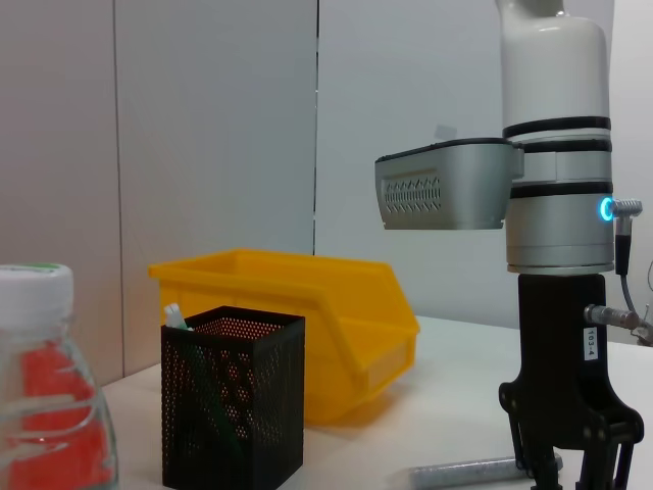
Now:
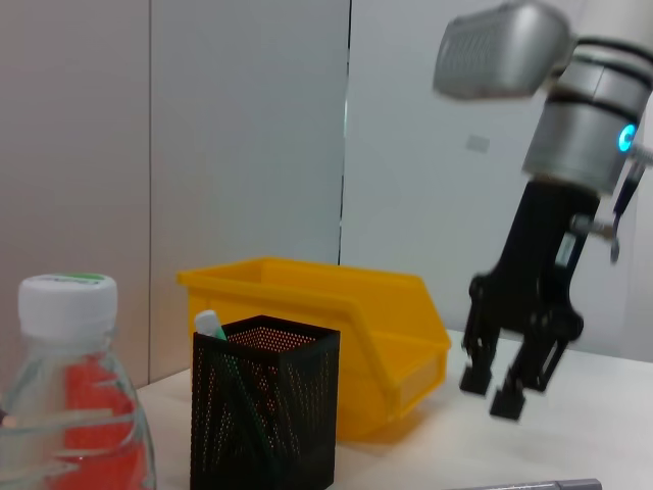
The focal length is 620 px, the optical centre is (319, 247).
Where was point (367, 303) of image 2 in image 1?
[338, 291]
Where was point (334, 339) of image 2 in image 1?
[299, 326]
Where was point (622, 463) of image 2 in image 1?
hidden
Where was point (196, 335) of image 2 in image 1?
[164, 327]
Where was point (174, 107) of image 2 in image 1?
[141, 101]
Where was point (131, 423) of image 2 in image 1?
[90, 407]
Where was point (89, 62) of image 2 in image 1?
[53, 57]
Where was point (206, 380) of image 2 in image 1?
[174, 369]
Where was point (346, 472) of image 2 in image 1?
[316, 455]
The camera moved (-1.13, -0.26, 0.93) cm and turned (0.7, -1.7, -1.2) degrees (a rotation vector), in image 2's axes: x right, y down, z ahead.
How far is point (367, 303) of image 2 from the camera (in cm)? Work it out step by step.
In image 1: (338, 291)
Lens distortion: small
With the camera's turn undone = (338, 291) rotated by (-0.7, 1.7, 1.2) degrees = (355, 299)
Disparity in x = 355 − 367 = -12 px
Pixels from centre = 355 − 319 = 36 px
Depth = (focal length × move right − pixels from centre × move ahead) ÷ disparity = (620 × (-1.13) − 36 × 0.93) ÷ (-12) = (-700.6 − 33.48) ÷ (-12) = -734.08 ÷ (-12) = 61.2 cm
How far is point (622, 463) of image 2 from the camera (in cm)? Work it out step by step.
In image 1: hidden, so can't triangulate
Depth ≈ 48.6 cm
